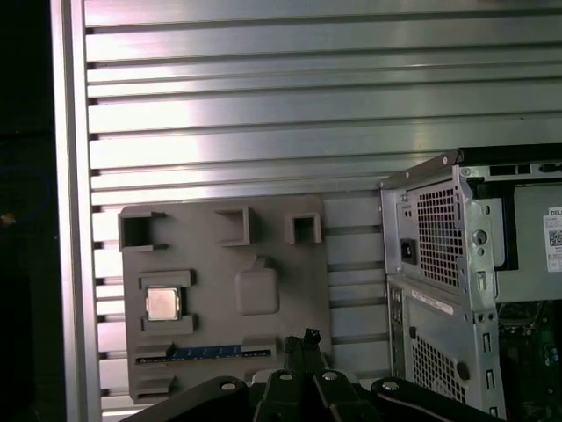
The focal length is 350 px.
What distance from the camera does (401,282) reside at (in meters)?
0.34

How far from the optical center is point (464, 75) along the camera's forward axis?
1.293ft

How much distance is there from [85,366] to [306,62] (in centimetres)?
41.5

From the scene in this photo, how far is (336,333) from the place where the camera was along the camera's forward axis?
0.38 meters

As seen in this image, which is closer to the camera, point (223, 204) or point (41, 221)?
point (223, 204)

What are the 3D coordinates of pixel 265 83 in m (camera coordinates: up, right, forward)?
(0.149, -0.016, 0.390)

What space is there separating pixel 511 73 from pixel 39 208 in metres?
1.40

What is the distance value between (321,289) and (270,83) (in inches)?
9.26

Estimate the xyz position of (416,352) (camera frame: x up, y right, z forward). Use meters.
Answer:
(-0.121, 0.121, 0.306)

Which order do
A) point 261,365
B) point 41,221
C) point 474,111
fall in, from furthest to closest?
point 41,221 → point 474,111 → point 261,365

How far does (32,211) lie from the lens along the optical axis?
1.22 m

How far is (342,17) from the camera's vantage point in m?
0.39

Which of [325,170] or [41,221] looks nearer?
[325,170]

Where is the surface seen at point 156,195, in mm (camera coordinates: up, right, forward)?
(22, -136, 385)

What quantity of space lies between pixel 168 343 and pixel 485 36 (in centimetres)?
49.3

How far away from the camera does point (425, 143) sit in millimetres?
391

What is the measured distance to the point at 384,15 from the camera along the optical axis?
39.3cm

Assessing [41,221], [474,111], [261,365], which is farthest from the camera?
[41,221]

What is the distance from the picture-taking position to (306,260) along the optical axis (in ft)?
1.24

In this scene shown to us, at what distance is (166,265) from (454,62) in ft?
1.30

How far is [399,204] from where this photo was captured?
1.191 ft

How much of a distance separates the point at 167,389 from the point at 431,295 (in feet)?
0.88
